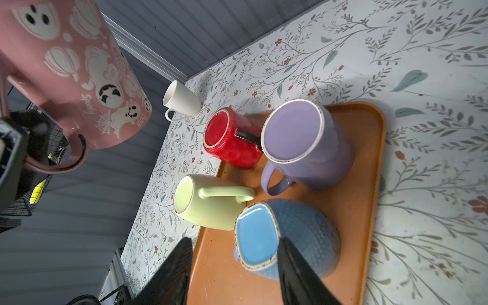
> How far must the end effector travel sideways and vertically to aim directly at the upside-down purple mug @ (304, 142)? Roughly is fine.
Right by 7 centimetres; up by 2 centimetres.
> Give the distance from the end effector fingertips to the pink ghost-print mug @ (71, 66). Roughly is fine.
17 centimetres.
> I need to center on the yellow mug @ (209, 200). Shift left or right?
Left.
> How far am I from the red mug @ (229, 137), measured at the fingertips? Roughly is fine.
19 centimetres.
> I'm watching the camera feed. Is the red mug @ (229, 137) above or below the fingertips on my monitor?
Above.
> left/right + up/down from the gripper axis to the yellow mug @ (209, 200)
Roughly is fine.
Left by 4 centimetres; down by 9 centimetres.
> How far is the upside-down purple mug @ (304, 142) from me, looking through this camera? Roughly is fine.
17 centimetres.
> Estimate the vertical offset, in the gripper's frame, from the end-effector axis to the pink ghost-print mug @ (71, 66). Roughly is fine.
Up by 8 centimetres.
